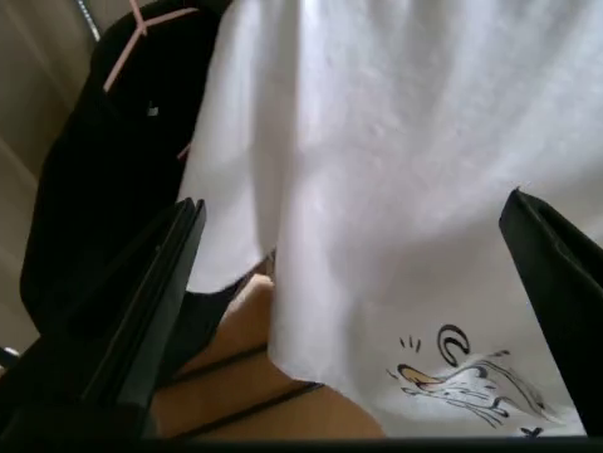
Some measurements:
The estimated depth of the surface at <254, 398> from the camera is 1.24 metres.
Taking depth into account, the surface at <253, 399> and the surface at <246, 341> are 0.18 metres apart.
The estimated depth of the surface at <246, 341> from the camera is 1.33 metres.
Taking depth into account, the surface at <254, 398> and the surface at <228, 427> are 0.11 metres apart.
